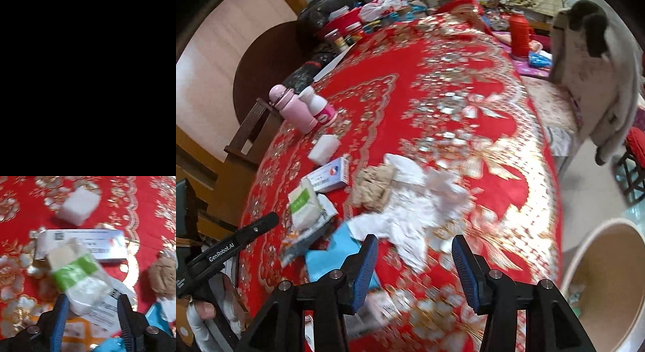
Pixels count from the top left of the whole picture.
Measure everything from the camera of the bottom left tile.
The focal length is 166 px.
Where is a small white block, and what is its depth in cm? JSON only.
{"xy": [79, 206], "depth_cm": 23.0}
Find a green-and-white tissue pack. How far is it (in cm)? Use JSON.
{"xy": [78, 272], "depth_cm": 18.0}
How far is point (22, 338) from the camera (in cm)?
7.0
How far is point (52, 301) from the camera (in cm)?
19.3
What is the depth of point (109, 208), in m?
0.285
